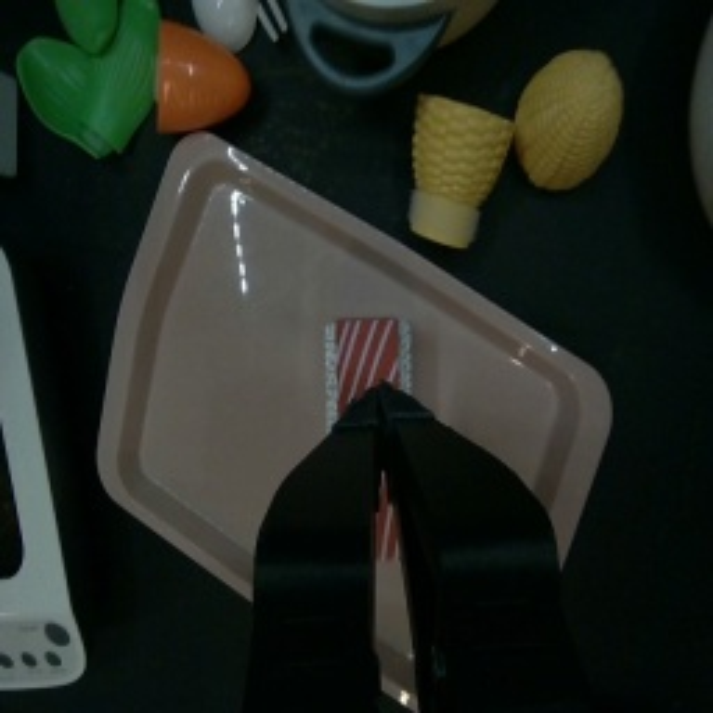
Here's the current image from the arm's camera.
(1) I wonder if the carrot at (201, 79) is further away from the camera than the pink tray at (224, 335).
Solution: no
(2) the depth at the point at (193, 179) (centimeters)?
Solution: roughly 18.9 cm
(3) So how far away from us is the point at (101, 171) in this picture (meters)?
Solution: roughly 0.200 m
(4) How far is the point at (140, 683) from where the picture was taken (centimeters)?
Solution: roughly 23.5 cm
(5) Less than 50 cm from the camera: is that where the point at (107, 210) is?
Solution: yes
